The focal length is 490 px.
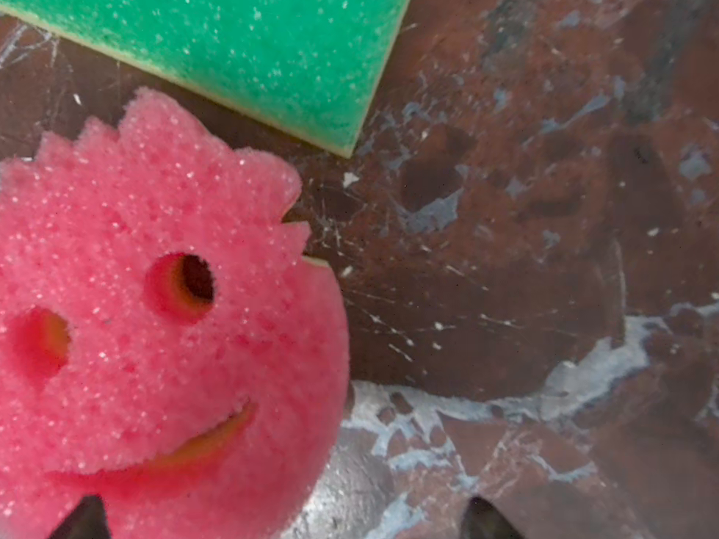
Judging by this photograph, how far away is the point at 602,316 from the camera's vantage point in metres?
0.154

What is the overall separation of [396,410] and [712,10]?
134 mm

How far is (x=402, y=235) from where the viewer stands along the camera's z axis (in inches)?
5.77

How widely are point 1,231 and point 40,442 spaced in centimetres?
4.7

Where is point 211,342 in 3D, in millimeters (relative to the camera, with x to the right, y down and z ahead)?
(-34, 15, 110)

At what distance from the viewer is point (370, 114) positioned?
14.2 centimetres

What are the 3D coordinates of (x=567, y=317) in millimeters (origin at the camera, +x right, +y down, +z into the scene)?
(57, 12, 153)

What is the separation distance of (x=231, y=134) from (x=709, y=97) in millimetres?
132

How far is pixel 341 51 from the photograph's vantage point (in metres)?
0.120

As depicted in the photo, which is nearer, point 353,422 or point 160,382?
point 160,382

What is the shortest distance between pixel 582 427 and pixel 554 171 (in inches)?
2.70

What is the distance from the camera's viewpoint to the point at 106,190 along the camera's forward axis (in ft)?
0.343

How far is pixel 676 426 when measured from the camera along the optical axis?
0.159 metres

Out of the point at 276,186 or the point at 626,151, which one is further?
the point at 626,151

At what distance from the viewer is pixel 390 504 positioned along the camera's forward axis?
154 mm

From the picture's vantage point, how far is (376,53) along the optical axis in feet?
0.397

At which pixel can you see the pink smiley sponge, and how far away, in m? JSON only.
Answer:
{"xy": [140, 341], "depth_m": 0.109}

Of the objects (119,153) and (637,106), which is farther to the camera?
(637,106)
